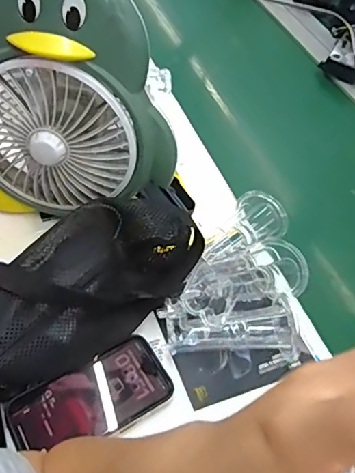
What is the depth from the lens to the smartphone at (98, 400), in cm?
44.9
